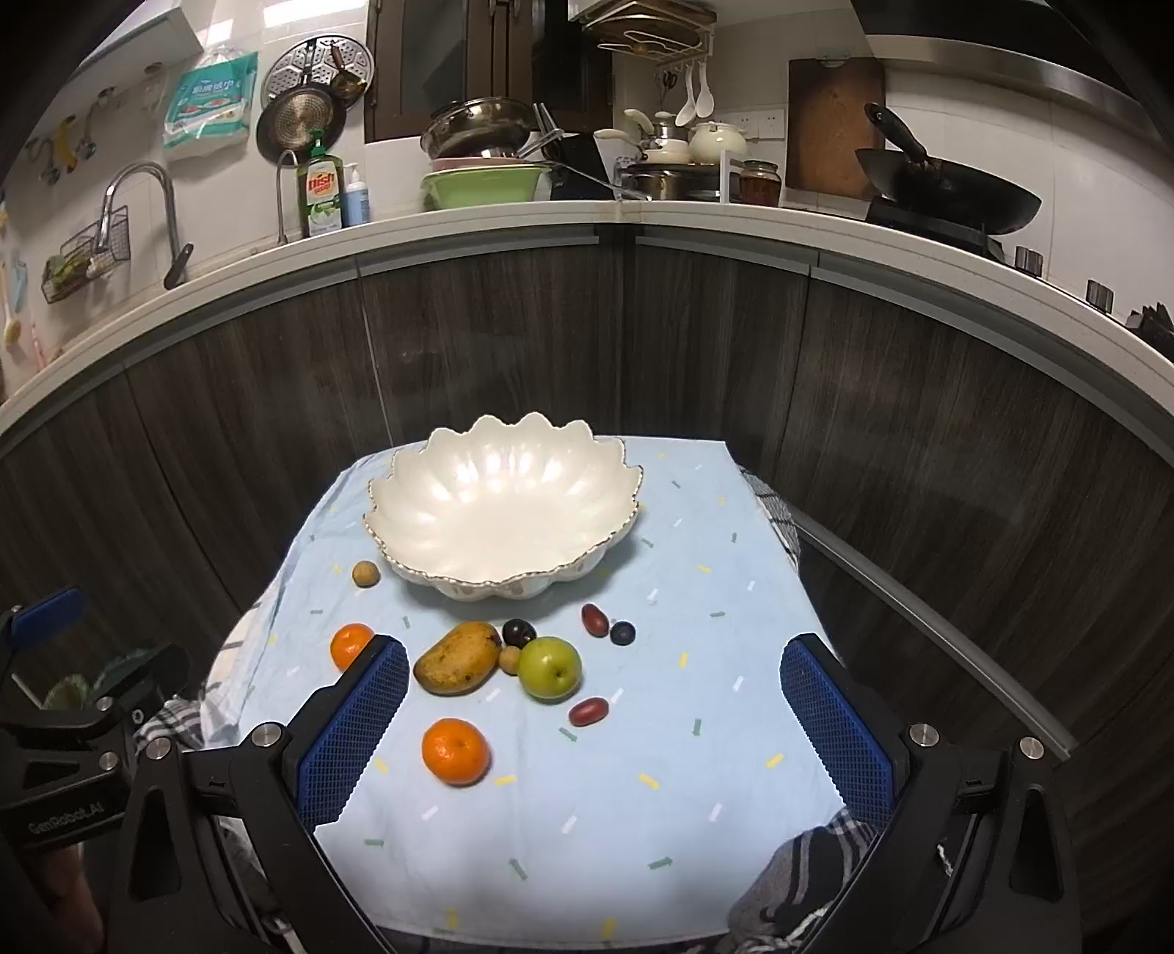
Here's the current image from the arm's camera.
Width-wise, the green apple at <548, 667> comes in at 5 cm.
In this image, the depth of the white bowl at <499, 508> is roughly 51 cm.
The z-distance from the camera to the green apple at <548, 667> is 31 cm.
